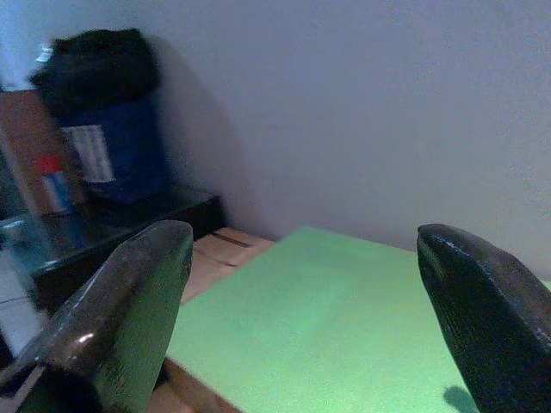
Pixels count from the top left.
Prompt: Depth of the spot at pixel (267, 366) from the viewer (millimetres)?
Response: Approx. 452 mm

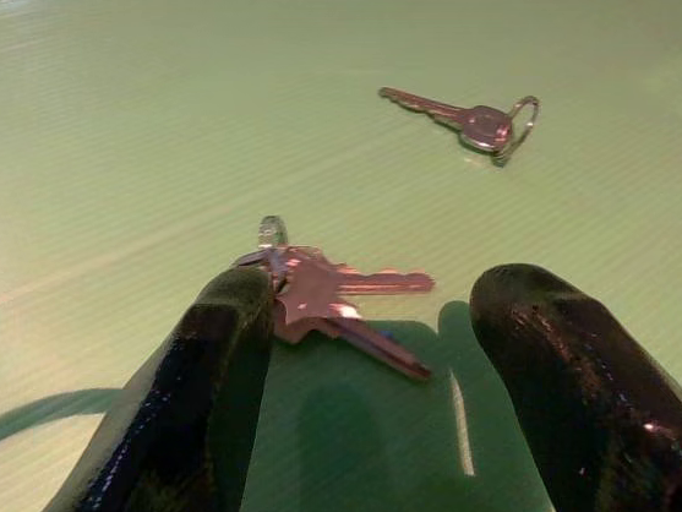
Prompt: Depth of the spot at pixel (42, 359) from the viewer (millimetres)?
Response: Approx. 123 mm

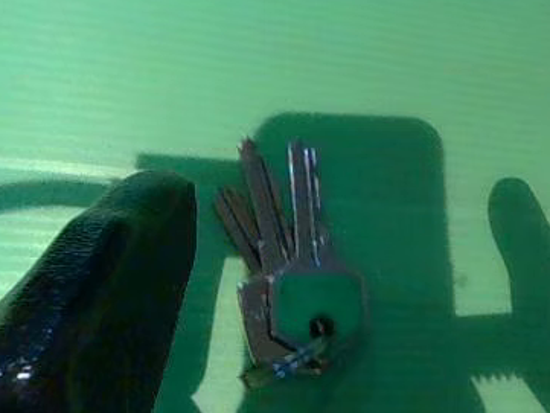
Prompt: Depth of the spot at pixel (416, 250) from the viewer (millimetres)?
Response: Approx. 138 mm

